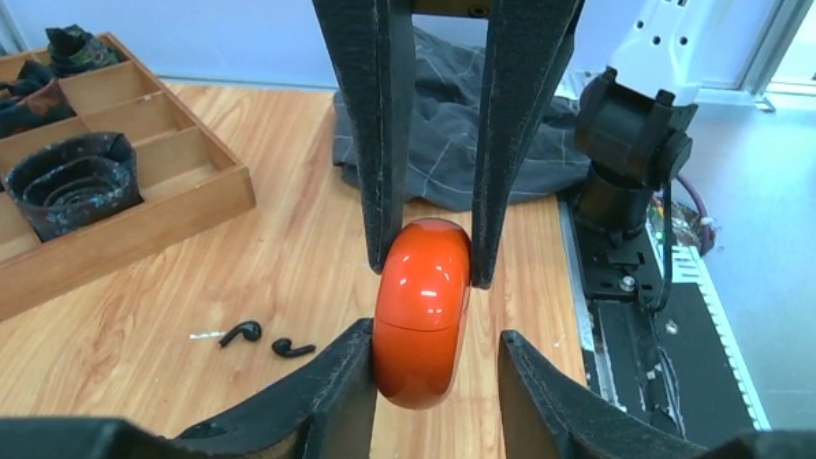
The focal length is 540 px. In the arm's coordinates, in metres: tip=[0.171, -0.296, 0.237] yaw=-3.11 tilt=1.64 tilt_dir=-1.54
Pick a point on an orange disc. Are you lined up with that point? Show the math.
Orange disc: pixel (423, 297)
Where the gripper would land if lowered straight down: (436, 334)
Error right in the picture ≈ -0.003 m
Error up in the picture ≈ -0.012 m, ignoring height (the point only appears above the landing spot because of the viewpoint)
Picture right, in the arm's axes = (cos(yaw), sin(yaw)) = (cos(-3.11), sin(-3.11)) = (-1.000, -0.032)
Picture up, in the arm's axes = (-sin(yaw), cos(yaw)) = (0.032, -1.000)
Move = error right × picture right + error up × picture up = -0.003 × (-1.000, -0.032) + (-0.012) × (0.032, -1.000) = (0.003, 0.012) m
Goal = tip + move = (0.171, -0.296) + (0.003, 0.012) = (0.174, -0.284) m
Distance to move = √(0.003² + 0.012²) = 0.012 m
Lined up (within 0.02 m)? 0.012 < 0.02, so yes
